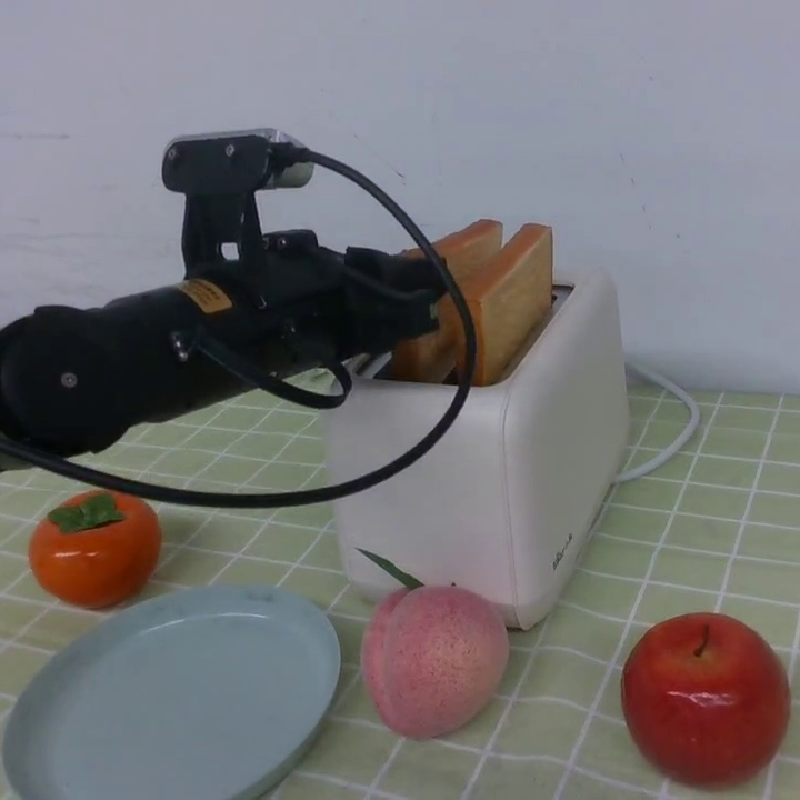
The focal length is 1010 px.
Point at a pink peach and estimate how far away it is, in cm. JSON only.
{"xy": [436, 635], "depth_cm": 51.7}
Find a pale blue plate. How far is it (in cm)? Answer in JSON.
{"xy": [173, 707], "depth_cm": 58.3}
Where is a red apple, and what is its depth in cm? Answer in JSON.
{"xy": [702, 676], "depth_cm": 47.0}
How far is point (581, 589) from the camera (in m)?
0.64
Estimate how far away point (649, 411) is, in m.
0.83
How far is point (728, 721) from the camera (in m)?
0.46
